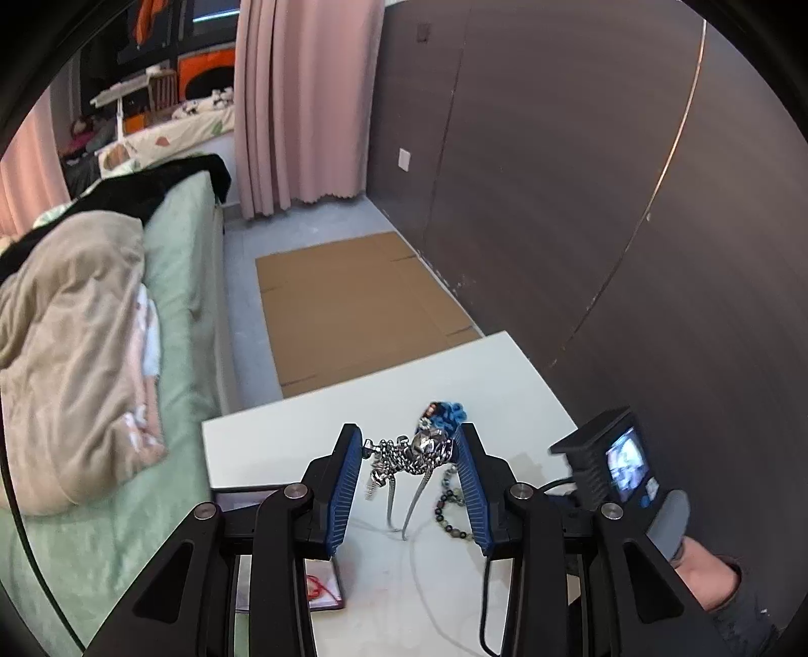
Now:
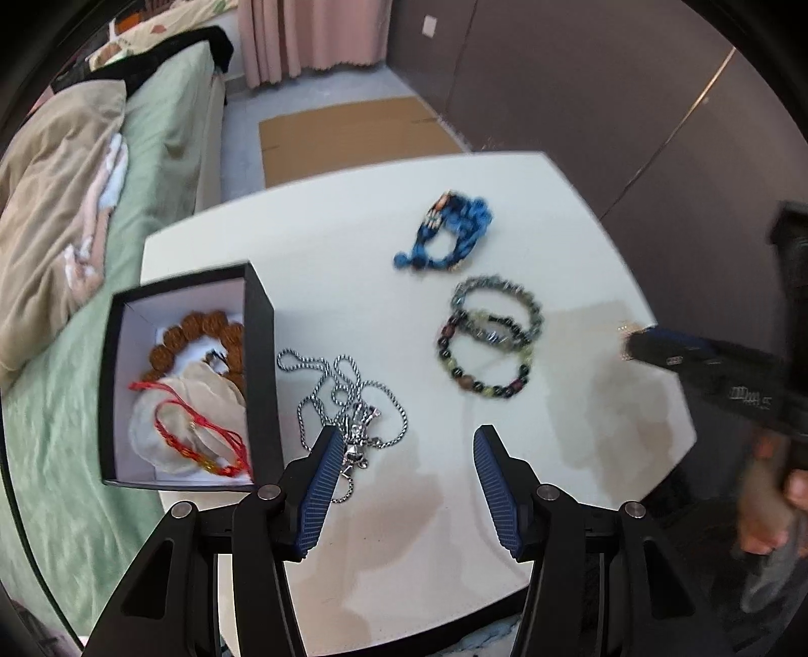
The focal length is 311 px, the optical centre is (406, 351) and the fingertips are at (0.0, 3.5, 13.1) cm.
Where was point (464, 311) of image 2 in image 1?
[451, 490]
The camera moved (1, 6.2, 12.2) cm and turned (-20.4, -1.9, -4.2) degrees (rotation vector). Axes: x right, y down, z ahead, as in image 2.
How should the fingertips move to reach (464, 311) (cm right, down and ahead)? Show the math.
Match in image 1: (451, 490)
Lens distortion: too large to triangulate
Depth ≈ 20.7 cm
Right of the camera = (x - centre x) · depth / focal length = (464 - 406) · 20.7 / 311 = 3.9 cm
Down from the camera = (y - centre y) · depth / focal length = (311 - 351) · 20.7 / 311 = -2.7 cm
From the fingertips = (right, down, depth) - fingertips = (3.9, -2.7, 20.7) - (0.0, 3.5, 13.1) = (3.9, -6.2, 7.6) cm
Between the fingers? no
